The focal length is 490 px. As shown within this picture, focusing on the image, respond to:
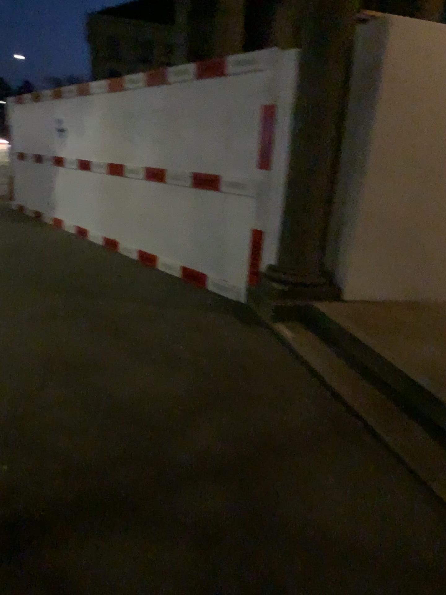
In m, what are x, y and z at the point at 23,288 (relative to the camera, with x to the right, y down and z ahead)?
(-1.85, -0.03, 4.60)

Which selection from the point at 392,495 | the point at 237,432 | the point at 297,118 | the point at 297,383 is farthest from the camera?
the point at 297,118

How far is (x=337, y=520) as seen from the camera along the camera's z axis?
1.90 meters

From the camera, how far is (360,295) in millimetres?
4090

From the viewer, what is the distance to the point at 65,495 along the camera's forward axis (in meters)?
1.94

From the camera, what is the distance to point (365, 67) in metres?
3.75

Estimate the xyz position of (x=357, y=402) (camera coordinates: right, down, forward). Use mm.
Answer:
(767, 628, 2795)

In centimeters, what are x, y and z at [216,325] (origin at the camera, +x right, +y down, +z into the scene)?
(-5, 27, 394)

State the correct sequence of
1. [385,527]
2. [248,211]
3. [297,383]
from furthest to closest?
[248,211] > [297,383] > [385,527]

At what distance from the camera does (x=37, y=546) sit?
5.53 feet

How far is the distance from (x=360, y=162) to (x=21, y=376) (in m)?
2.86

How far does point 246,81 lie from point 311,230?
1416 mm

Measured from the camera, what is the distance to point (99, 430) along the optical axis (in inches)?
94.4

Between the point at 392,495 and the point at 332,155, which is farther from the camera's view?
the point at 332,155

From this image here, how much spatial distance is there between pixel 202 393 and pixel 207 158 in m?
2.66

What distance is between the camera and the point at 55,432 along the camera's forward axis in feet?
7.72

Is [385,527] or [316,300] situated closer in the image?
[385,527]

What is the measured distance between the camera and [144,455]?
2223 millimetres

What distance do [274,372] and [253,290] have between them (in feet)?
4.02

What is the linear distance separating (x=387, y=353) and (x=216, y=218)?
229cm

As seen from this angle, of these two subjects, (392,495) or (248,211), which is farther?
(248,211)

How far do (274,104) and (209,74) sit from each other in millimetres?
951

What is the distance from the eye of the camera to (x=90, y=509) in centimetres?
188
